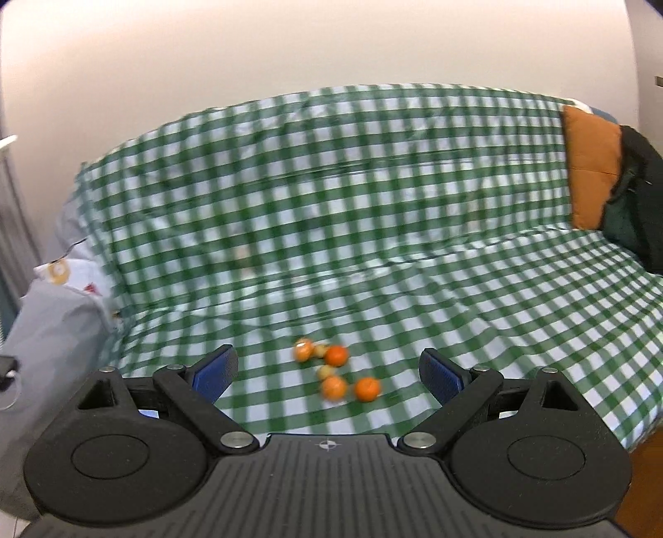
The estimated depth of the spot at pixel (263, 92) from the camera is 27.6 inches.
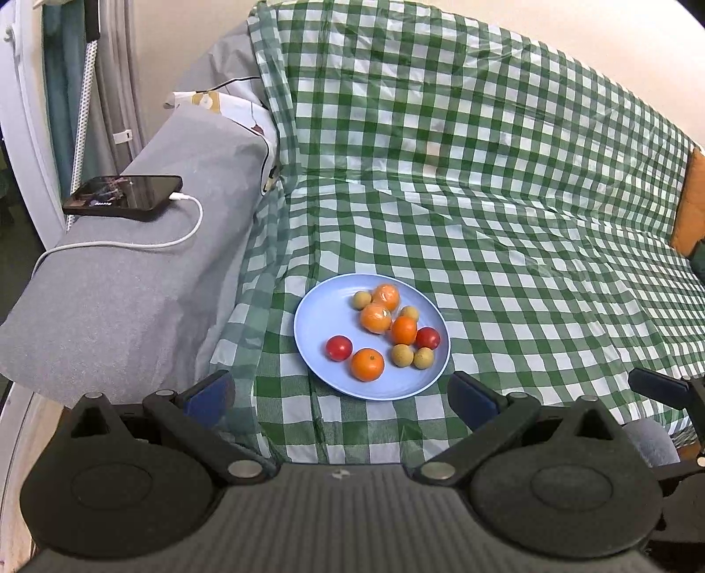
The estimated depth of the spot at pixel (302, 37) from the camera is 21.1 inches.
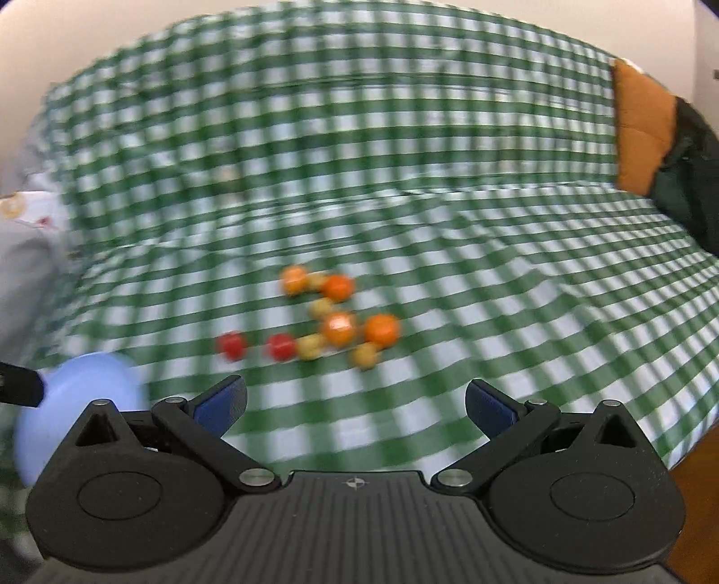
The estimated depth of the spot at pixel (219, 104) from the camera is 20.3 inches.
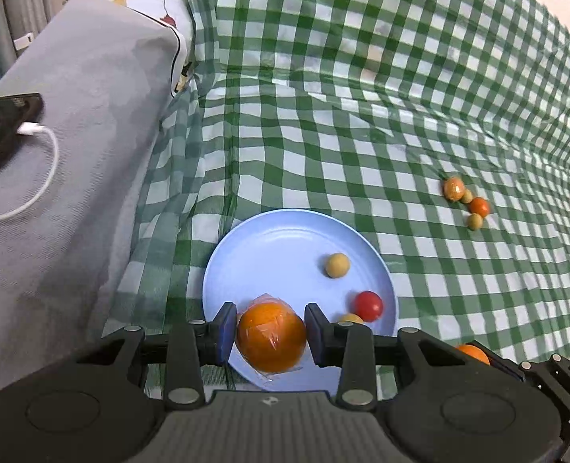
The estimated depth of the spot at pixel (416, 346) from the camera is 3.2 inches.
